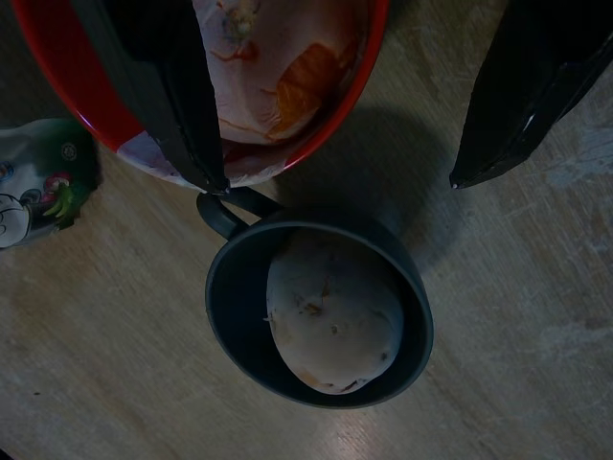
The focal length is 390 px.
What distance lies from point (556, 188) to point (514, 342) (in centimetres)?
9.7

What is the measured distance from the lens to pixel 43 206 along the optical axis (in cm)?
21.5

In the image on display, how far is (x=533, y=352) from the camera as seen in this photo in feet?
0.752

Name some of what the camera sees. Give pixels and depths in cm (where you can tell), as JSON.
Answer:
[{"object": "pale potato", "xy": [329, 320], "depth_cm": 17.4}, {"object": "red bowl", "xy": [88, 91]}]

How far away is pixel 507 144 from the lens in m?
0.078

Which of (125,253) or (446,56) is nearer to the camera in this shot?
(446,56)

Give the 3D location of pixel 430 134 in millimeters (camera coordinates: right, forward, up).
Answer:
(62, 194, 45)

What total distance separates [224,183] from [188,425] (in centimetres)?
30.8

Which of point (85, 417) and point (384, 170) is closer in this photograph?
point (384, 170)

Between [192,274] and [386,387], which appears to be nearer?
[386,387]

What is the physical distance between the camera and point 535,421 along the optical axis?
0.811 feet

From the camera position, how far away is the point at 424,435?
273 mm

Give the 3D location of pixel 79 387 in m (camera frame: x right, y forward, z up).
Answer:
(-0.205, 0.349, -0.147)

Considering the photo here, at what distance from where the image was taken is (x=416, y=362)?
0.177m

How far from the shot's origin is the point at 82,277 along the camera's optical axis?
0.961 feet

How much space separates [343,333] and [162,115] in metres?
0.130

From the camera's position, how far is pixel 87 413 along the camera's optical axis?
1.186ft

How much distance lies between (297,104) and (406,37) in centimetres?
6.2
